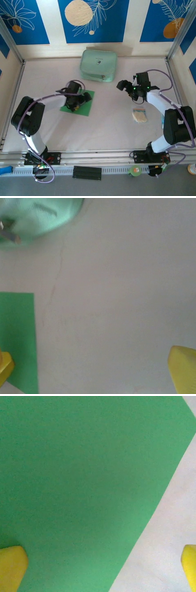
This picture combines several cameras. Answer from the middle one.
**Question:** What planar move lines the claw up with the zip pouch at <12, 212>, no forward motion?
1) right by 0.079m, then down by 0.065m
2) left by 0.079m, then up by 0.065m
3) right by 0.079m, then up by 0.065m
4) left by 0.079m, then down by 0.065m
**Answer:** 2

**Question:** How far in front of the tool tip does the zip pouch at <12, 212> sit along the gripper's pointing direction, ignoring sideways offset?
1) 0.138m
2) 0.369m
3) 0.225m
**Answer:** 1

